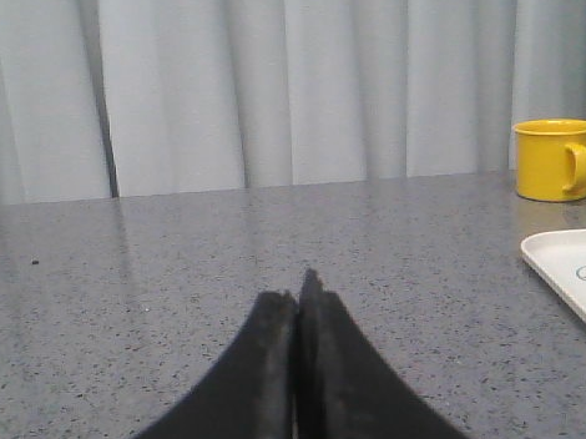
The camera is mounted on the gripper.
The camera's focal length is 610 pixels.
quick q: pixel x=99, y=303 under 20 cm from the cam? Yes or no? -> no
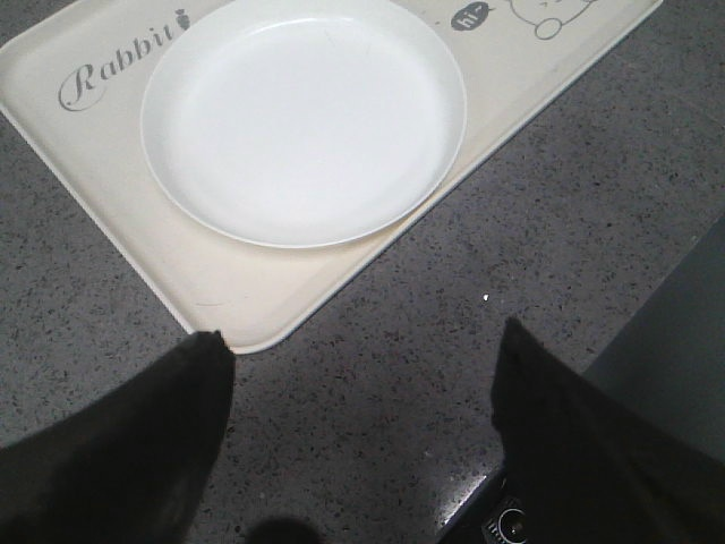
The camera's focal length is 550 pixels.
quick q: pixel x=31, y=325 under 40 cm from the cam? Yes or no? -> yes
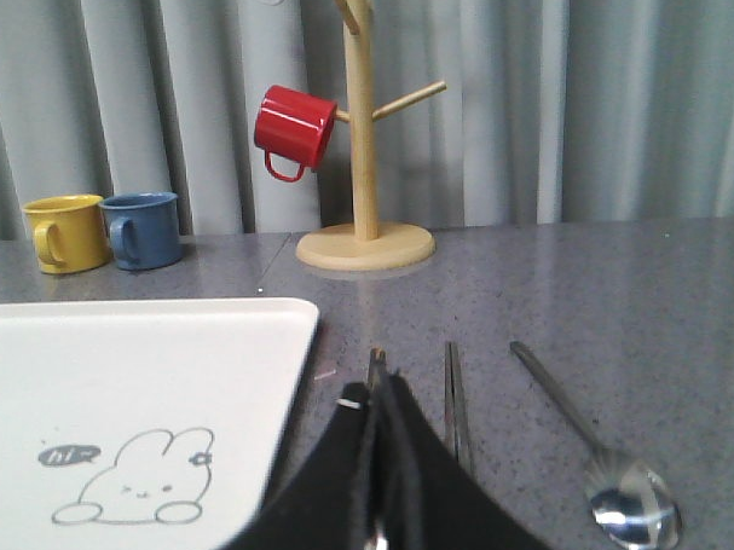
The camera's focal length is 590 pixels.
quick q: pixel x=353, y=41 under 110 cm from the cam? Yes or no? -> yes
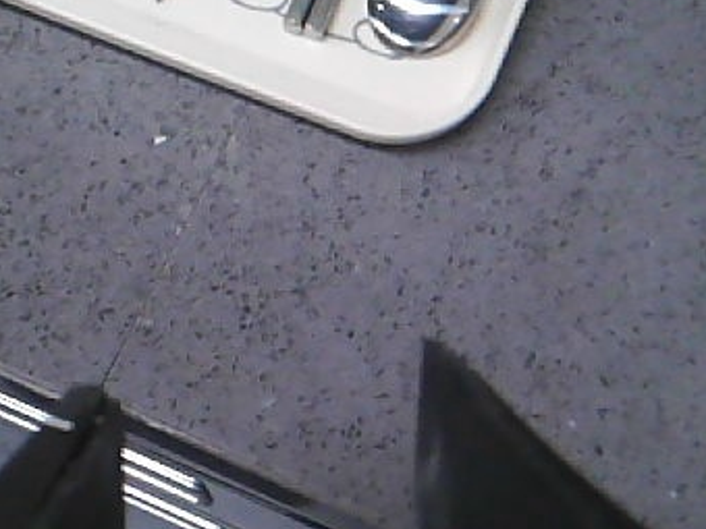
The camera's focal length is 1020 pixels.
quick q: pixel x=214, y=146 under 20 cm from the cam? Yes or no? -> no
